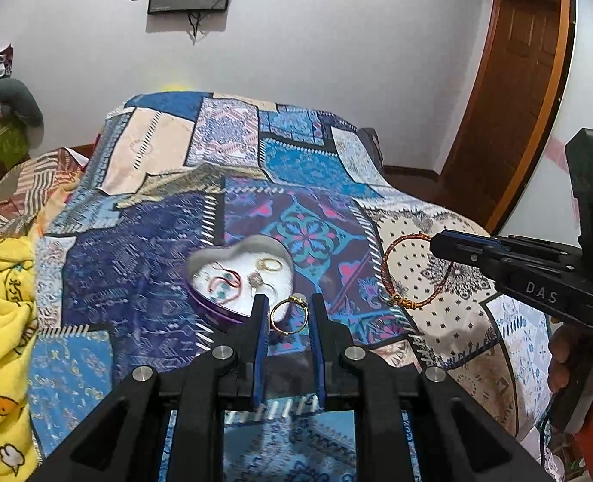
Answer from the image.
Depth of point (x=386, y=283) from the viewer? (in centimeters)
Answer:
About 30.7 cm.
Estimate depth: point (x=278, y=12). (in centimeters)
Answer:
Roughly 99.8 cm from the viewpoint.
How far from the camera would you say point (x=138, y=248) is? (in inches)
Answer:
About 9.5 in from the camera.
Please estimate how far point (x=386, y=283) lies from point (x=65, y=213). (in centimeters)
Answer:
The distance is about 46.8 cm.
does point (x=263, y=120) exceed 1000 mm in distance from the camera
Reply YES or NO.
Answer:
NO.
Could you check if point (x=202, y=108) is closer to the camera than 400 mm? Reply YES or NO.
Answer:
NO.
